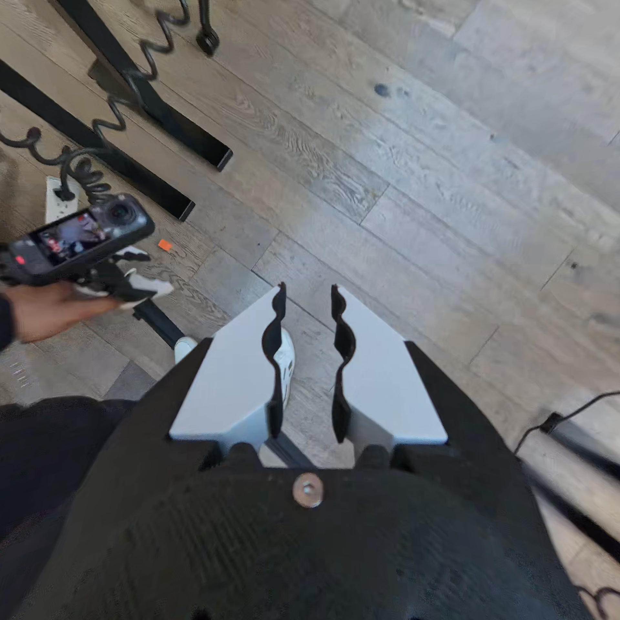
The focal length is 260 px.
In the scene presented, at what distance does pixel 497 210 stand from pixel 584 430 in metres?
0.73

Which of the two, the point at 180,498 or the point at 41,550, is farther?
the point at 41,550

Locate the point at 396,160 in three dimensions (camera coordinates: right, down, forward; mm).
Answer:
(282, -489, 853)

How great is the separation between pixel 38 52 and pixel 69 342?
1.03 metres

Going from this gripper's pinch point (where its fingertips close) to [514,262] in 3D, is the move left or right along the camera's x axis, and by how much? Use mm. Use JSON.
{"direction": "right", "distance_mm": 652}

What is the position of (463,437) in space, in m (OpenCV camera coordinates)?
(0.037, 0.031, 0.063)

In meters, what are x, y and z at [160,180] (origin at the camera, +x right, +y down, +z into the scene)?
(-0.500, -0.434, 0.870)

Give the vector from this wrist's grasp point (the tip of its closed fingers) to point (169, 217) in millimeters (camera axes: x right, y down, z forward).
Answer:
(-485, -306, 744)

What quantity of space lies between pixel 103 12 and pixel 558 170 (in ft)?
5.35

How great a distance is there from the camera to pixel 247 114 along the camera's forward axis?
2.901 ft

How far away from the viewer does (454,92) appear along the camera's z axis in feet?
2.77

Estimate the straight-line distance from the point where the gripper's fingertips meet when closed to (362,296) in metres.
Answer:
0.73

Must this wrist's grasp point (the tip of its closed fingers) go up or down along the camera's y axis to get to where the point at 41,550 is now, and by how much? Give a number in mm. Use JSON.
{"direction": "down", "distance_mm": 164}

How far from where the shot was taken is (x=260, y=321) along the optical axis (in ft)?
0.34

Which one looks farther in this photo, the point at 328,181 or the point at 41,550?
the point at 328,181

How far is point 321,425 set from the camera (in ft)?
2.83

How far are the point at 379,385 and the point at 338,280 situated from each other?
79.9 cm

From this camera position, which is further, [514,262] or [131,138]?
[131,138]

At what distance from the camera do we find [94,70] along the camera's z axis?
0.89 m

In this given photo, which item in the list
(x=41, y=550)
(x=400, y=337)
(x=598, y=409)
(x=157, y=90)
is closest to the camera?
(x=400, y=337)

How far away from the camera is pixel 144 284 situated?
13.34 inches

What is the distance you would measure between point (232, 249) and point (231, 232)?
5.7 centimetres

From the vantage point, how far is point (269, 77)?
2.889ft

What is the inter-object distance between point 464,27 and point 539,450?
4.516 ft

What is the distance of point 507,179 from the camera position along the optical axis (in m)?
0.83

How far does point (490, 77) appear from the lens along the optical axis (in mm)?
839

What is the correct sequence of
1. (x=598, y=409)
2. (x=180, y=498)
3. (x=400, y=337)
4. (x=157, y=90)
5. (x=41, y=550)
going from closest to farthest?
(x=180, y=498)
(x=400, y=337)
(x=41, y=550)
(x=598, y=409)
(x=157, y=90)
